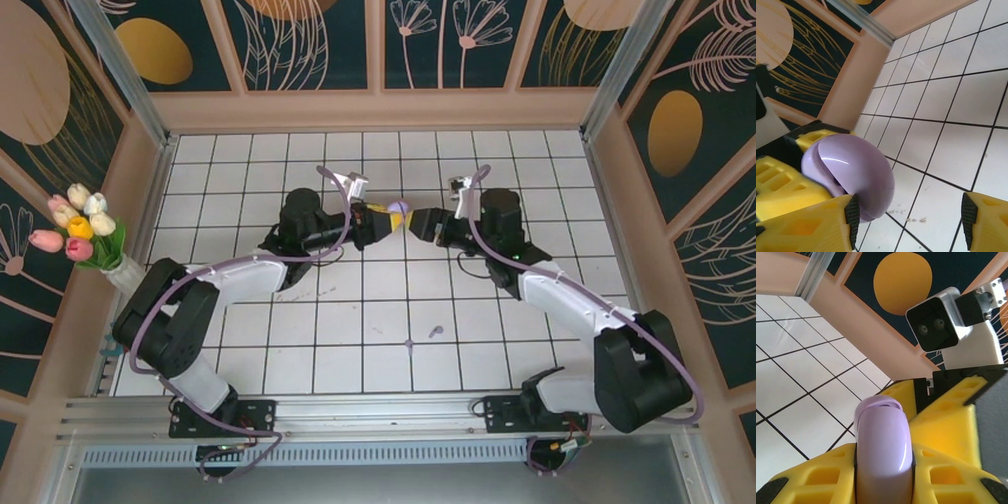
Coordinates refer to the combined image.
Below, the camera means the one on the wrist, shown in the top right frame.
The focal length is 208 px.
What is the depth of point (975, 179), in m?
0.29
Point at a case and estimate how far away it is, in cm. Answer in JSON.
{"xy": [851, 173], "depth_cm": 9.4}
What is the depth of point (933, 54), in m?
0.52
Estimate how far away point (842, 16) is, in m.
0.73
